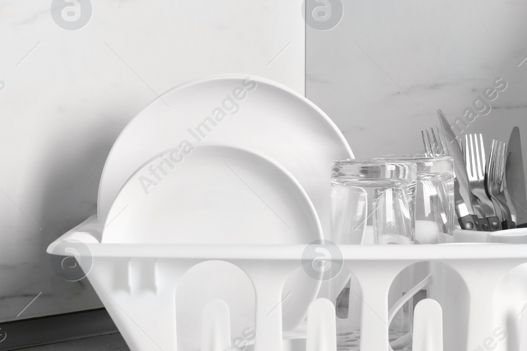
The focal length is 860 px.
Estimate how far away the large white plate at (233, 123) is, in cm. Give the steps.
Edge pixels: (114, 141), (353, 156)
Real size parallel to the image plane ~ 26.4 cm
Apparent size = sqrt((353 - 114)**2 + (156 - 141)**2) = 239 px
Depth = focal length * real size / apparent size = 860 * 26.4 / 239 = 95.0 cm
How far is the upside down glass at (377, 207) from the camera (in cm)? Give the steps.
Edge pixels: (331, 202), (413, 202)
Real size parallel to the image plane ~ 7.7 cm
Apparent size = 413 - 331 = 82 px
Depth = focal length * real size / apparent size = 860 * 7.7 / 82 = 80.8 cm
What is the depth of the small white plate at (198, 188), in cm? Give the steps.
Edge pixels: (103, 221), (319, 221)
Real size parallel to the image plane ~ 22.0 cm
Apparent size = 319 - 103 = 216 px
Depth = focal length * real size / apparent size = 860 * 22.0 / 216 = 87.6 cm
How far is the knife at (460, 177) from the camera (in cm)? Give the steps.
Edge pixels: (441, 111), (466, 229)
Real size parallel to the image plane ~ 12.4 cm
Apparent size = sqrt((466 - 441)**2 + (229 - 111)**2) = 121 px
Depth = focal length * real size / apparent size = 860 * 12.4 / 121 = 88.1 cm
